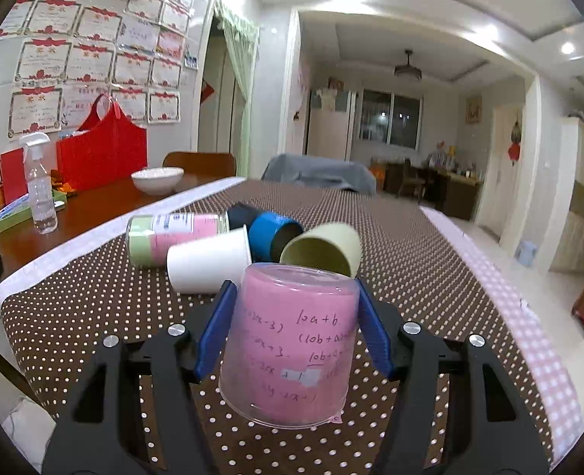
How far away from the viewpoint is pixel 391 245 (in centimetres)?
39.8

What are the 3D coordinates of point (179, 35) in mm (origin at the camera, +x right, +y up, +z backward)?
(-705, 1226, -931)

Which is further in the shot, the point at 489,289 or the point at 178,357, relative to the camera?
the point at 489,289

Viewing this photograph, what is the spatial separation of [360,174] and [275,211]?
585 mm

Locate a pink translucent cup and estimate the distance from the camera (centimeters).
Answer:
(293, 351), 8.4 centimeters

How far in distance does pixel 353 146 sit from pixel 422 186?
1.670 metres

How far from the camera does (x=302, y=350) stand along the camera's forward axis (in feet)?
0.278

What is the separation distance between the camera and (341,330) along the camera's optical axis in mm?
90

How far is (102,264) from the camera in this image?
252mm

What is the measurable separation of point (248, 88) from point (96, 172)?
74.30 inches

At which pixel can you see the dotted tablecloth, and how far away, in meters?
(408, 255), 0.363 meters

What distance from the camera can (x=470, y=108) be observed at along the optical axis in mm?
3090

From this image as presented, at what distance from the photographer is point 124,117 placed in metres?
0.669

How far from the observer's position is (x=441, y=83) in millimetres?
3390

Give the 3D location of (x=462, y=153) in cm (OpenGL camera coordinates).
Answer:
(340.3, 162.0, -361.2)

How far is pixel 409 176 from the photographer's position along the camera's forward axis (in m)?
4.151

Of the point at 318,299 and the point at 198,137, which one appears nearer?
the point at 318,299

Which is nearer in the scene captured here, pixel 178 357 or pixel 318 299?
pixel 178 357

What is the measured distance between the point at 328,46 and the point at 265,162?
8.479 feet
